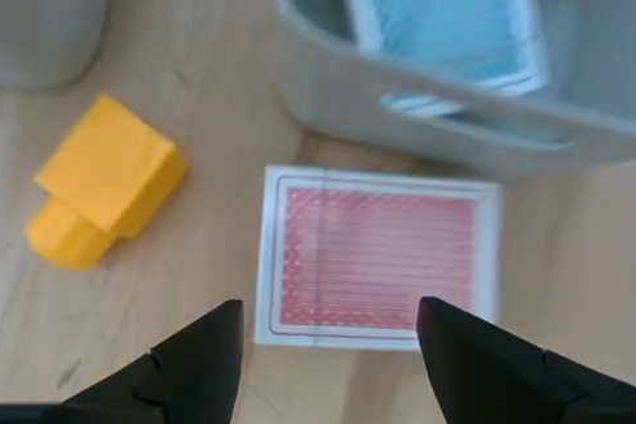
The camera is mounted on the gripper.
**Is the pink card within 80 mm of the gripper fingertips along a straight line? Reply YES or NO.**
YES

**In terms of the image's left and right, which way does the yellow brick seen at (106,181) go to reach the pink card?**
right

**The yellow brick seen at (106,181) stays where it is. Does the pink card need to move up or down in the image to get there?**
up

